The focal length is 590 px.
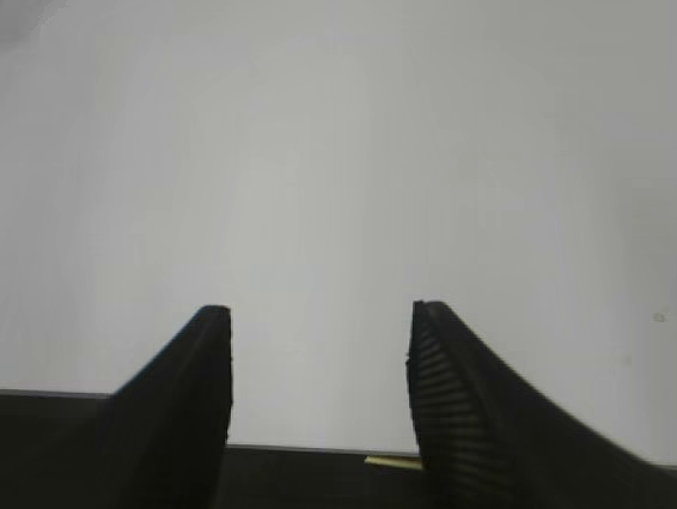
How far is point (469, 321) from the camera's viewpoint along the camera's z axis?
373 millimetres

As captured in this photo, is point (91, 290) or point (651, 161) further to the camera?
point (651, 161)

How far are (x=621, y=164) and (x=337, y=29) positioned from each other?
0.253 meters

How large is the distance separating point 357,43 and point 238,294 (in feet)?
0.809

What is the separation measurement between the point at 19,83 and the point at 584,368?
0.462 m

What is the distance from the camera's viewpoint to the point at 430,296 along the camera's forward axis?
38.0 cm

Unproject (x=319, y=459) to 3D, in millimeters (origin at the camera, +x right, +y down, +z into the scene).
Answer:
(-10, 114, 335)

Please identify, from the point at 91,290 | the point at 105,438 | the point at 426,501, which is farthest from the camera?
the point at 91,290

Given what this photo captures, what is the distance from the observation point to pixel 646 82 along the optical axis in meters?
0.474

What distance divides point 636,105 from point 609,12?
0.111m

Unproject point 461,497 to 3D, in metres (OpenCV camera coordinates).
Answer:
(0.018, 0.036, 0.090)

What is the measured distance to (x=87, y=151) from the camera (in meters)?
0.431

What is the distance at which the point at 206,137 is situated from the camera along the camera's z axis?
17.30 inches

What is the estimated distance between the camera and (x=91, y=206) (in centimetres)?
40.7

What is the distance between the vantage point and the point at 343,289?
38.2 cm

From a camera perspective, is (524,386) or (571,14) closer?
(524,386)

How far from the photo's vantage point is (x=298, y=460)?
33.4 centimetres

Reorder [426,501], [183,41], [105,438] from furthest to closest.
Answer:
[183,41], [426,501], [105,438]

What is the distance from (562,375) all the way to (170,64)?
0.374m

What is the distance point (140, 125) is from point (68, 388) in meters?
0.202

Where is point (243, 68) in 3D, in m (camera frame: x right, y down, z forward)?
(-0.078, -0.152, 0.475)

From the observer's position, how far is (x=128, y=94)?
0.459 metres
